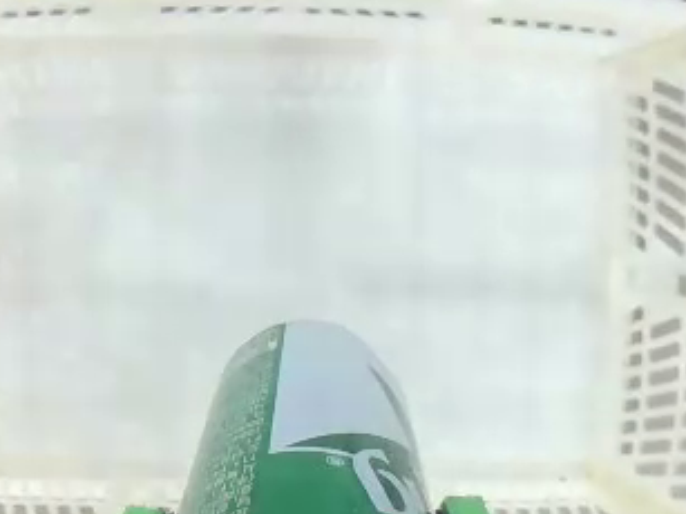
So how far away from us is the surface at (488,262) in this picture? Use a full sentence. The surface at (488,262) lies at roughly 16.8 in from the camera.
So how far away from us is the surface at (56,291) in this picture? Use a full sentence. The surface at (56,291) lies at roughly 15.8 in from the camera.
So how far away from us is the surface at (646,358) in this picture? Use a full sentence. The surface at (646,358) lies at roughly 15.2 in from the camera.
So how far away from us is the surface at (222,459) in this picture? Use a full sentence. The surface at (222,459) lies at roughly 5.8 in from the camera.
